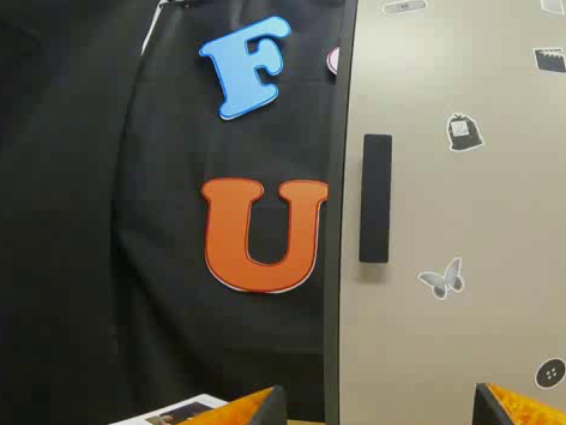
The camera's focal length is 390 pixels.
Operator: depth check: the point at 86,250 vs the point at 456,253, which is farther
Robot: The point at 86,250
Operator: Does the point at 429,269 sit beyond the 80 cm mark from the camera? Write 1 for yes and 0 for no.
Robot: 0
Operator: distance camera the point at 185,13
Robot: Approx. 105.4 cm
